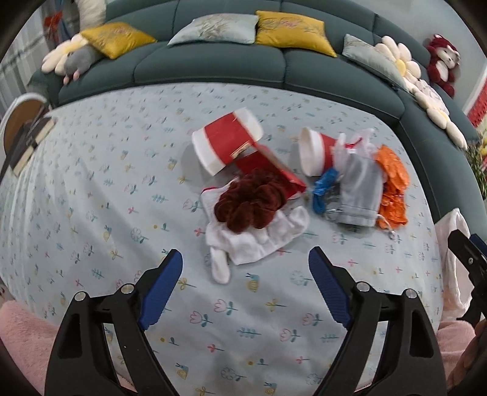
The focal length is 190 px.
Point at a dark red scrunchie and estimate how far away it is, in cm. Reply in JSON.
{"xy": [253, 204], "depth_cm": 19.1}
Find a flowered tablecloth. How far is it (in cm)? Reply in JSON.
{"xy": [91, 189], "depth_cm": 22.3}
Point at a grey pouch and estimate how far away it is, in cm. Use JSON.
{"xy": [361, 195], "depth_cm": 21.6}
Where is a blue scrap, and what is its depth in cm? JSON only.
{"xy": [324, 189], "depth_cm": 23.6}
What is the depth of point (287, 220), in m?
0.200
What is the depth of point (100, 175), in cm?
23.6
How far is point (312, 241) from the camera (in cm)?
21.5
